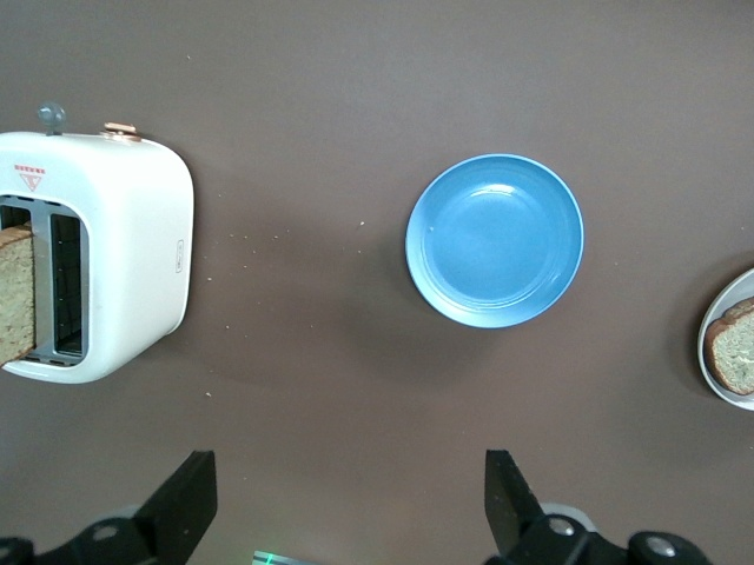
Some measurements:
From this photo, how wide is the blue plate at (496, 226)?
roughly 196 mm

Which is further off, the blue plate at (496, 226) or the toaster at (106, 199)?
the blue plate

